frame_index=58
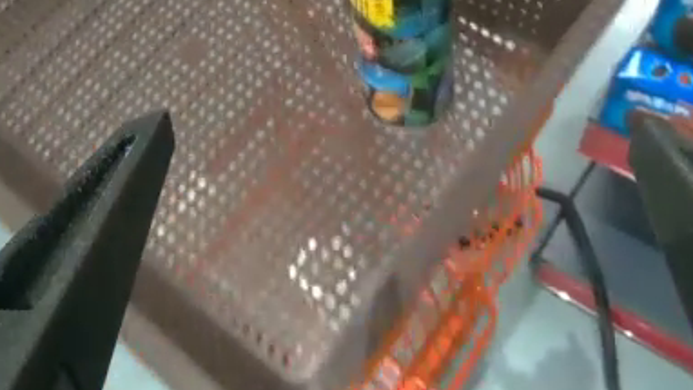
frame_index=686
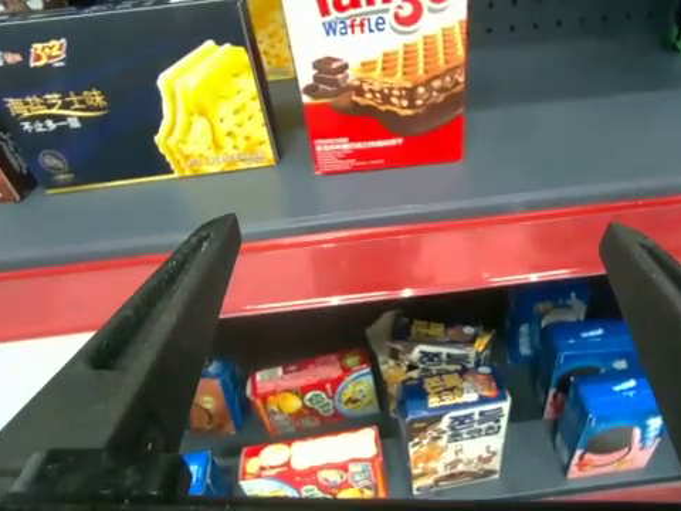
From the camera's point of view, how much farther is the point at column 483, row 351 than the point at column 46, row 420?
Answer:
~41.8 cm.
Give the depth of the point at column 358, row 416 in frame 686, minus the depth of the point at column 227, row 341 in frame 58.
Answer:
22.7 cm.
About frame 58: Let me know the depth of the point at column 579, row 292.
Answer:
~104.4 cm.
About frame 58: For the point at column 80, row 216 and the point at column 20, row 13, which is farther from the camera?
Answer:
The point at column 20, row 13.
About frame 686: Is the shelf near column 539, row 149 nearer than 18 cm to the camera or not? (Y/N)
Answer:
N.
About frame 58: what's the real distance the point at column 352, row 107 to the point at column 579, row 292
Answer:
~74.8 cm.
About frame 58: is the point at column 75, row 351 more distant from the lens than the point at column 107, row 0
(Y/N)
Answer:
N.
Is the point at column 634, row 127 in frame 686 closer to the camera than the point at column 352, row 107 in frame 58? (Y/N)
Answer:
Y.
